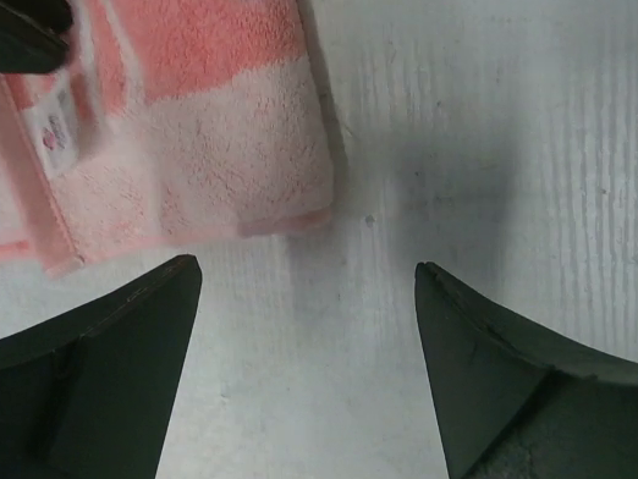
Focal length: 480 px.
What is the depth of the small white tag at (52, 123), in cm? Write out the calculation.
Actual size ≈ 3.3 cm
Endpoints: (44, 97), (67, 169)
Apparent size = sqrt((67 - 44)^2 + (169 - 97)^2) = 76 px
Distance = focal length * actual size / apparent size = 480 * 3.3 / 76 = 20.8 cm
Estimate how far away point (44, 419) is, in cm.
6.9
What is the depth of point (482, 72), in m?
0.158
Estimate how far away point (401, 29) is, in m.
0.163
